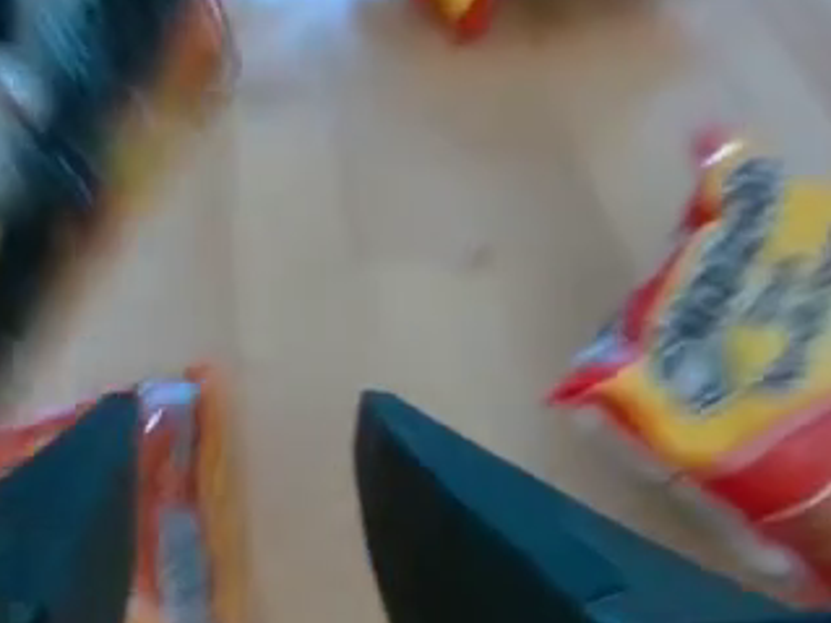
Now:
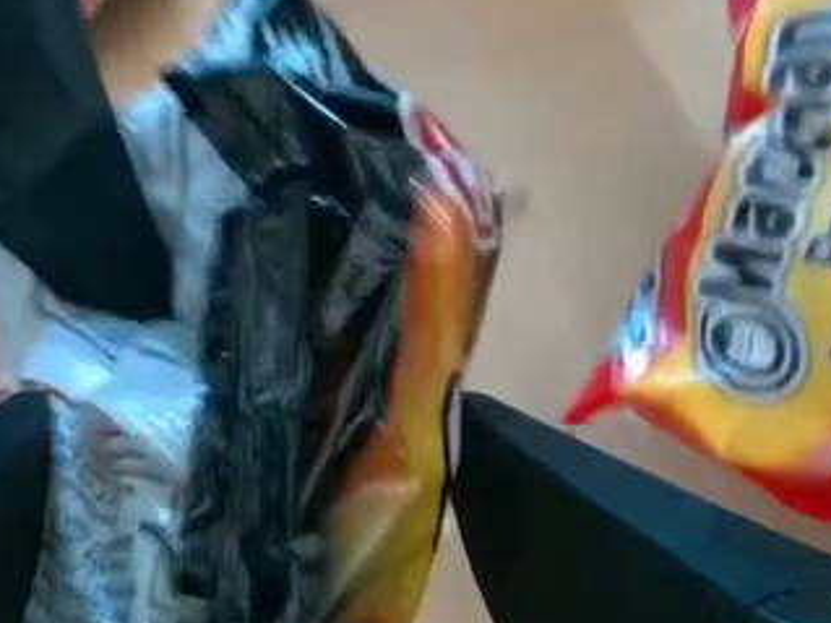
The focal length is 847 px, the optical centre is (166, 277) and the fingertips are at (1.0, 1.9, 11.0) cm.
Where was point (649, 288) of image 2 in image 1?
[618, 321]
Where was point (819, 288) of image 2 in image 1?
[746, 341]
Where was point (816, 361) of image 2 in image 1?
[737, 391]
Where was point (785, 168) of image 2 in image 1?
[733, 257]
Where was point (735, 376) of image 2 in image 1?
[676, 393]
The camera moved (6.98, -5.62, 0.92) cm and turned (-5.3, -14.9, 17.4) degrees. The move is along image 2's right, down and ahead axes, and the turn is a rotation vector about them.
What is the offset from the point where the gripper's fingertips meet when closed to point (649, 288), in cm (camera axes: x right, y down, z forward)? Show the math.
Same point in image 1: (618, 321)
Lens distortion: small
With the camera's turn undone = (618, 321) rotated by (5.3, 14.9, -17.4) degrees = (934, 39)
Shift in x = 934 - 649 = 285 px
Pixels from centre = 934 - 166 = 768 px
Depth = (focal length * move right - pixels from centre * move ahead) / shift = (847 * 6.98 - 768 * 0.92) / 285 = (5912.06 - 706.56) / 285 = 5205.5 / 285 = 18.3 cm
Right of the camera = (x - centre x) * depth / focal length = (649 - 166) * 18.3 / 847 = 10.4 cm
Down from the camera = (y - centre y) * depth / focal length = (288 - 277) * 18.3 / 847 = 0.2 cm
Offset = (right, down, depth) - fingertips = (10.4, 0.2, 18.3) - (1.0, 1.9, 11.0) = (9.4, -1.7, 7.3) cm
Would closing now pinch that exact spot? no
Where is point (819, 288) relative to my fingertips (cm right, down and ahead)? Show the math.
Same point in image 1: (746, 341)
Lens distortion: small
With the camera's turn undone = (746, 341) rotated by (5.3, 14.9, -17.4) degrees = (1131, 6)
Shift in x = 1131 - 819 = 312 px
Pixels from centre = 1131 - 166 = 965 px
Depth = (focal length * move right - pixels from centre * move ahead) / shift = (847 * 6.98 - 965 * 0.92) / 312 = (5912.06 - 887.8) / 312 = 5024.26 / 312 = 16.1 cm
Right of the camera: about 12.6 cm
Down from the camera: about 0.2 cm
Offset = (right, down, depth) - fingertips = (12.6, 0.2, 16.1) - (1.0, 1.9, 11.0) = (11.6, -1.7, 5.1) cm
Would closing now pinch that exact spot? no
